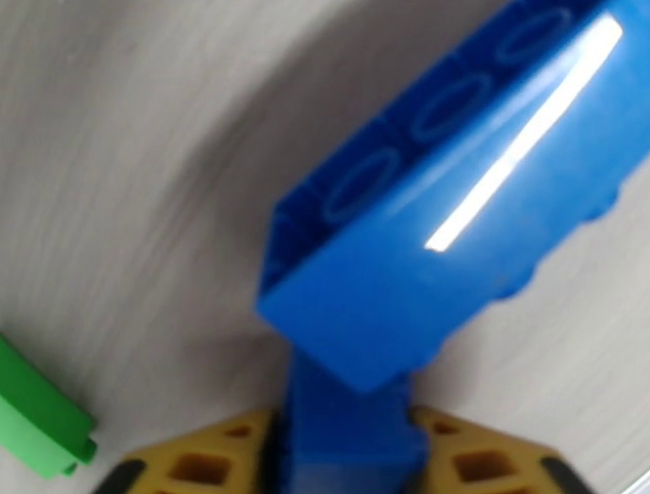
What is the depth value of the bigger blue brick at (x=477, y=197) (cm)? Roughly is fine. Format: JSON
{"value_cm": 4}
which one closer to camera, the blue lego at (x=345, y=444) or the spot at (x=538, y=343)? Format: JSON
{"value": "blue lego at (x=345, y=444)"}
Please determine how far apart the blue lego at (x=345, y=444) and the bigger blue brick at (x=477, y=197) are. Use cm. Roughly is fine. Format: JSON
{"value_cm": 4}
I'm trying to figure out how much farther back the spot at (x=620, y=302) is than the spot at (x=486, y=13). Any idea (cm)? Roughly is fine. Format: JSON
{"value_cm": 3}
